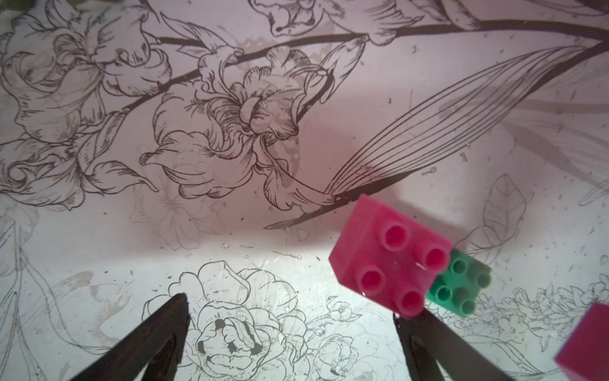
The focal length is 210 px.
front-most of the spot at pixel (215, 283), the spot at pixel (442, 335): the spot at pixel (442, 335)
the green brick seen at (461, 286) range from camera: 0.114 m
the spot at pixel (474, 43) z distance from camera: 0.126 m
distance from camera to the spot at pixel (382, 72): 0.125 m
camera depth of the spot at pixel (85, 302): 0.130 m
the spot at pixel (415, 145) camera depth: 0.130 m
